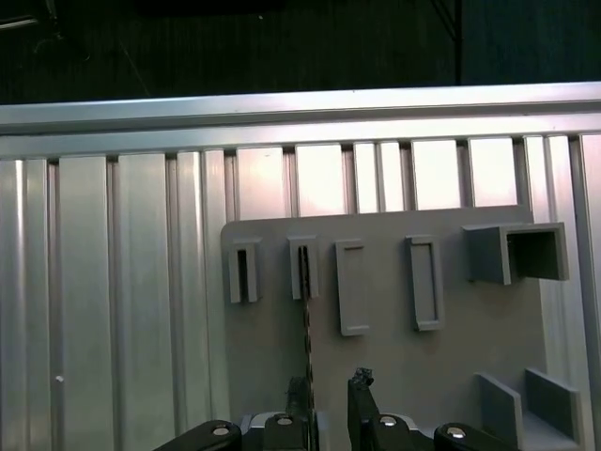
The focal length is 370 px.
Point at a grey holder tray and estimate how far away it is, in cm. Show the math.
Location: (404, 307)
Edges: (228, 342), (541, 328)
Size in pixels = √((541 − 228)² + (342 − 328)²) = 313 px
Real size ≈ 20.5 cm
Distance from the camera = focal length × real size / size in pixels = 370 × 20.5 / 313 = 24.2 cm
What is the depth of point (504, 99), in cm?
25.6
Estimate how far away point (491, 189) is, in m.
0.252
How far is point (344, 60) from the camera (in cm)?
108.8
